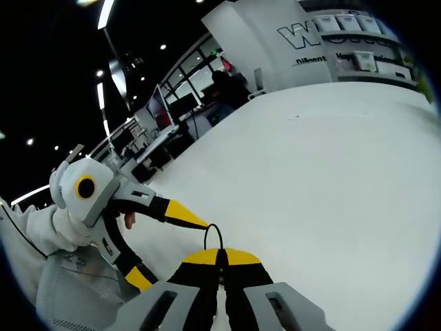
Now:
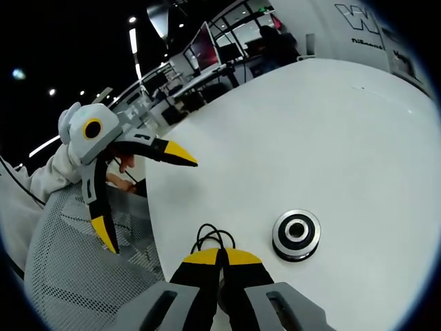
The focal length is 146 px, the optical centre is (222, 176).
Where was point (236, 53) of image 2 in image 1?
[194, 103]
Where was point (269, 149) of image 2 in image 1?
[209, 205]
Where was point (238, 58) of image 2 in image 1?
[196, 108]
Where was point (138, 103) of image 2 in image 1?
[109, 160]
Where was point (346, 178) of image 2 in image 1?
[267, 215]
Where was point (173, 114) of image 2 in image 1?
[142, 172]
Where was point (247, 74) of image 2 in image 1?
[205, 124]
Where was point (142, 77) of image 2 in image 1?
[111, 134]
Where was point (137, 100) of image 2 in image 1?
[107, 158]
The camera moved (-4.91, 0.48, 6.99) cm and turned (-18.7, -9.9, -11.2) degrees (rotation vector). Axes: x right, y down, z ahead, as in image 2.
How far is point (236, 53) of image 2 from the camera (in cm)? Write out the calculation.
Match in image 1: (194, 103)
Lens distortion: too large to triangulate
Depth by eye ≈ 195.9 cm
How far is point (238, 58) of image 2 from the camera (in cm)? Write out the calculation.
Match in image 1: (196, 108)
Lens distortion: too large to triangulate
Depth by eye ≈ 203.2 cm
